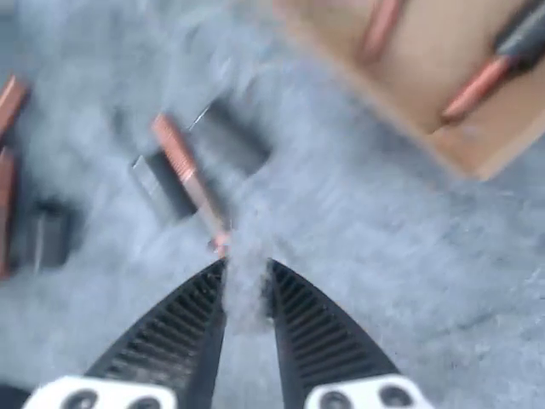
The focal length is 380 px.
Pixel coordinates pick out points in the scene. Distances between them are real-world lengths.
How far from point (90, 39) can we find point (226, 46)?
0.198 feet

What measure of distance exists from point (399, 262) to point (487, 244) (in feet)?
0.148

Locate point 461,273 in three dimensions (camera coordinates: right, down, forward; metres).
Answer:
(0.097, 0.037, 0.208)

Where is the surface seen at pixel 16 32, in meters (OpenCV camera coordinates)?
(-0.117, -0.076, 0.169)

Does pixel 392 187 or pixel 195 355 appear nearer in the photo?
pixel 195 355

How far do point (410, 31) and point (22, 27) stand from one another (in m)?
0.169

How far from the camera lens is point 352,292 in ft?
0.705

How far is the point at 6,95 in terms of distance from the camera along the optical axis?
0.564 feet

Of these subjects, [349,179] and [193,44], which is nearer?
[193,44]

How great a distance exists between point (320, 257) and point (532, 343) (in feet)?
0.450

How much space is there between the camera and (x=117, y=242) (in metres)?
0.205

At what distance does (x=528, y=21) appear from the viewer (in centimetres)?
15.8

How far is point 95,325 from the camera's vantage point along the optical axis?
0.742 feet

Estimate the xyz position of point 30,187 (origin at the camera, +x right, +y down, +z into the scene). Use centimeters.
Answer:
(-12.7, -0.9, 19.5)

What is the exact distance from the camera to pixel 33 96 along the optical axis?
17.9 centimetres

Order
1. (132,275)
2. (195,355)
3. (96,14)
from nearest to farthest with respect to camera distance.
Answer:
(195,355), (96,14), (132,275)

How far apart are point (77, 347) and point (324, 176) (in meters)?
0.180

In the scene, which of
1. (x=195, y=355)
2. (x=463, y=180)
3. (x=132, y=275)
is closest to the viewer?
(x=195, y=355)

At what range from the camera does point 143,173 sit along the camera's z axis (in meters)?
0.187

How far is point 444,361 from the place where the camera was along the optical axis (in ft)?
0.762

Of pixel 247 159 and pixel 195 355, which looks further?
pixel 247 159

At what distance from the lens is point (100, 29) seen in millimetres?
168

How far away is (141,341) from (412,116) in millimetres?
147
